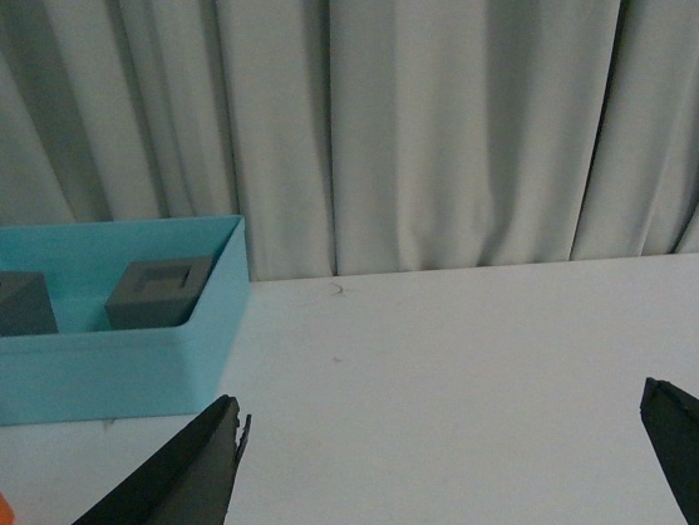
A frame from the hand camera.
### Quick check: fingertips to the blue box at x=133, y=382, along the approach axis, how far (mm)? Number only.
257

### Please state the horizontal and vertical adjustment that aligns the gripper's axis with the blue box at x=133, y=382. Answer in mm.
left 224; down 219

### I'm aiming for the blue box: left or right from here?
left

